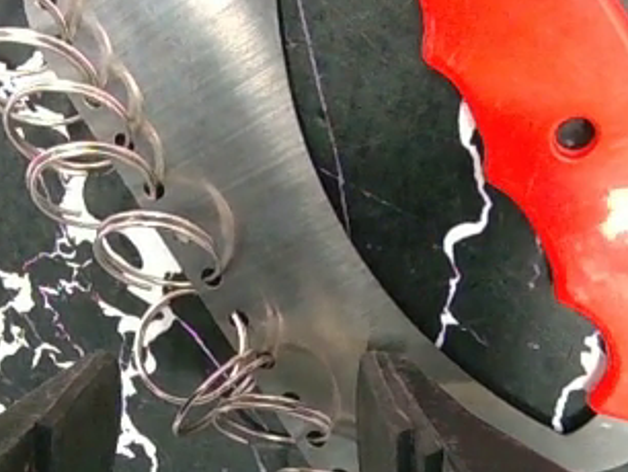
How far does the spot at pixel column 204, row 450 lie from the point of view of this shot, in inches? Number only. 6.9
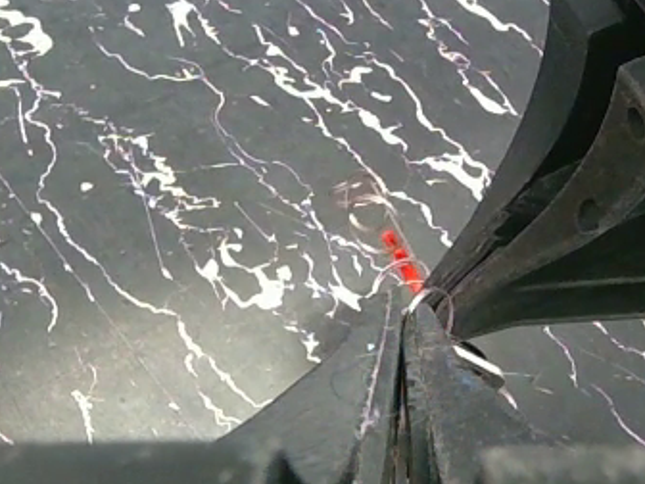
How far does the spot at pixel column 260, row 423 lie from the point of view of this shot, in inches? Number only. 3.5
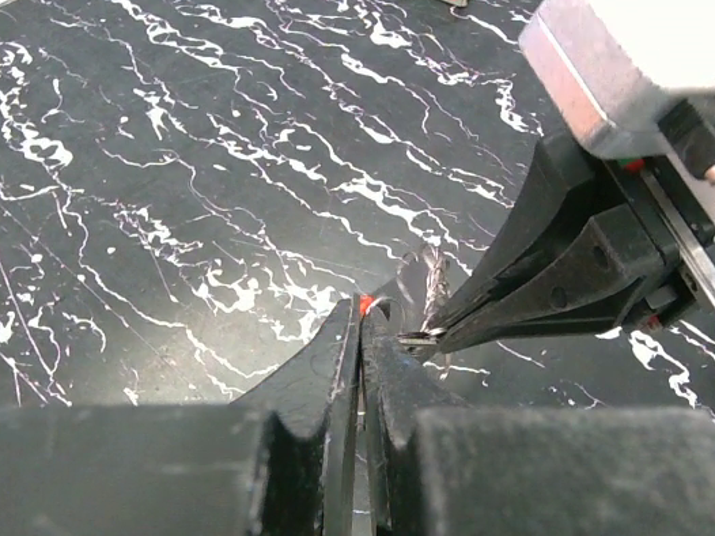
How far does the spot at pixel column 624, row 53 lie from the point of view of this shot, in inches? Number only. 4.2
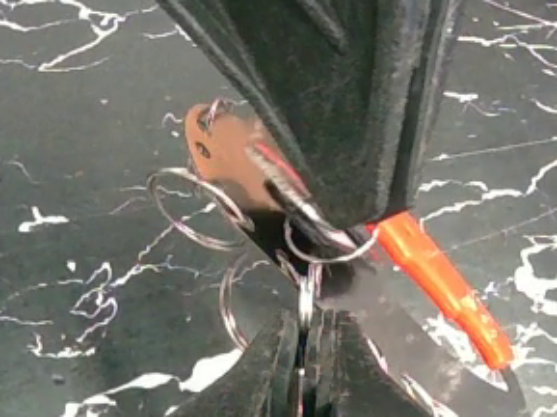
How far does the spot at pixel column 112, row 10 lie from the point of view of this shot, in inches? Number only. 12.5
